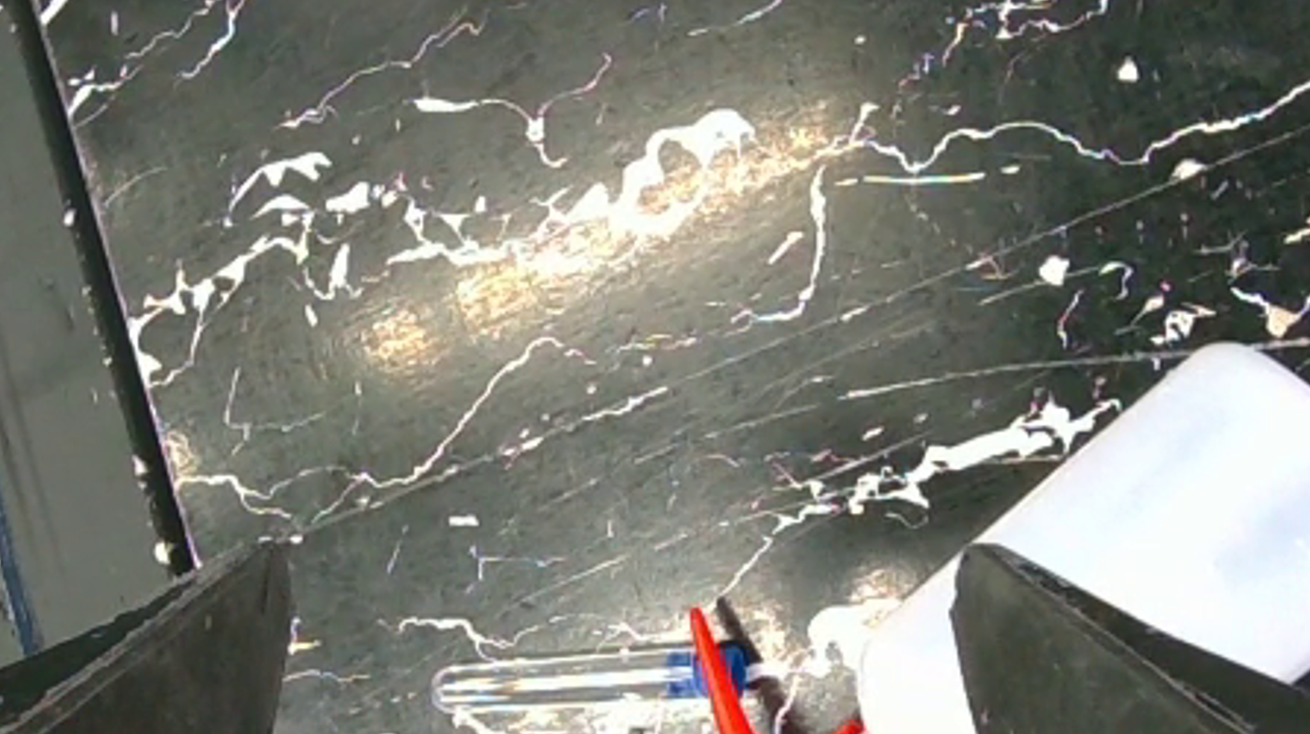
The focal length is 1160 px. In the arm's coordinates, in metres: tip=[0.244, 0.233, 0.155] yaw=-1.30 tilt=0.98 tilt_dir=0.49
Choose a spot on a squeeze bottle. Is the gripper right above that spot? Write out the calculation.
Squeeze bottle: pixel (1229, 512)
Where the gripper would land: (807, 540)
Offset right in the image ≈ 0.087 m
Offset up in the image ≈ 0.006 m
Image right, in the arm's axes = (cos(yaw), sin(yaw)) = (cos(-1.30), sin(-1.30)) = (0.267, -0.964)
Image up, in the arm's axes = (-sin(yaw), cos(yaw)) = (0.964, 0.267)
Move = offset right * image right + offset up * image up = 0.087 * (0.267, -0.964) + 0.006 * (0.964, 0.267) = (0.029, -0.082) m
Target = tip + move = (0.244, 0.233) + (0.029, -0.082) = (0.273, 0.151) m
Length of the move = sqrt(0.029^2 + (-0.082)^2) = 0.087 m
Lined up (within 0.02 m)? 0.087 >= 0.02, so no
